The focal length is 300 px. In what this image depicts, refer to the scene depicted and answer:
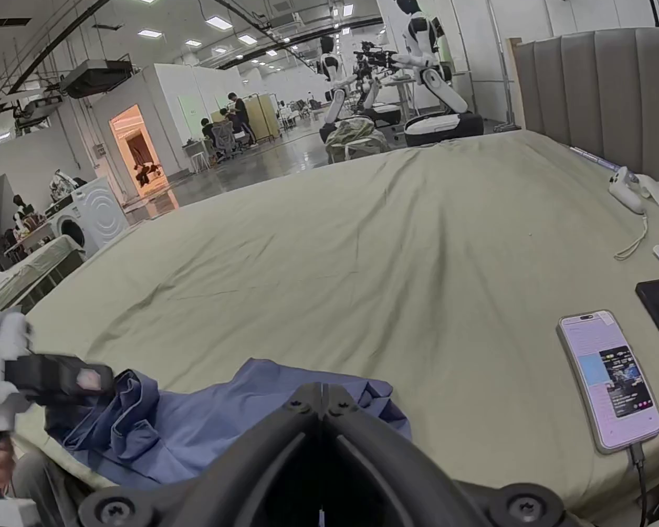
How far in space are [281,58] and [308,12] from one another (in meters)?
1.61

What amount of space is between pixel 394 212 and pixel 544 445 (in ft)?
1.60

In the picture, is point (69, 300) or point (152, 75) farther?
point (152, 75)

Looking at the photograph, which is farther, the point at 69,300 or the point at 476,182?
the point at 69,300

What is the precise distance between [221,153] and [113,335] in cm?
734.8

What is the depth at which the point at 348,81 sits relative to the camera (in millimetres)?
3387

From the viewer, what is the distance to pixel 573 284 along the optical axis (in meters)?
0.29

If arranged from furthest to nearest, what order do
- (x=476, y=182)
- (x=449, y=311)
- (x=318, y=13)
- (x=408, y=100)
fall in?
(x=318, y=13) > (x=408, y=100) > (x=476, y=182) > (x=449, y=311)

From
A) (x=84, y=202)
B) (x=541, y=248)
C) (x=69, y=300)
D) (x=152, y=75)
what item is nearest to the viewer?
(x=541, y=248)

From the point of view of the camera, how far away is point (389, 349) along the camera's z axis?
30.4cm

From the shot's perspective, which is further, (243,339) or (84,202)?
(84,202)

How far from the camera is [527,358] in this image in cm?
24.1

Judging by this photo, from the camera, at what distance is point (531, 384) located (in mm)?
216

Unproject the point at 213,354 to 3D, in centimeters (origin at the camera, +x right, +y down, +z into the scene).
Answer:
(-15.1, 11.9, 36.2)

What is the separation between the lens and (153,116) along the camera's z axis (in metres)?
6.05

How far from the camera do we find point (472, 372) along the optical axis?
250 millimetres

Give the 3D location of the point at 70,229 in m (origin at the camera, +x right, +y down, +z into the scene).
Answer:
(-2.547, -0.339, 2.204)

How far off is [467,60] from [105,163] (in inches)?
332.36

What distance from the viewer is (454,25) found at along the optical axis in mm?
3067

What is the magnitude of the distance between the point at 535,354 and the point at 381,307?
18.8cm

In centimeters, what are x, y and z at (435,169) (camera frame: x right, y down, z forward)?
(29.0, -25.6, 76.3)

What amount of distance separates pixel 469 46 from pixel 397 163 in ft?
11.92

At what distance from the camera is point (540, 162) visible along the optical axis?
2.075 feet
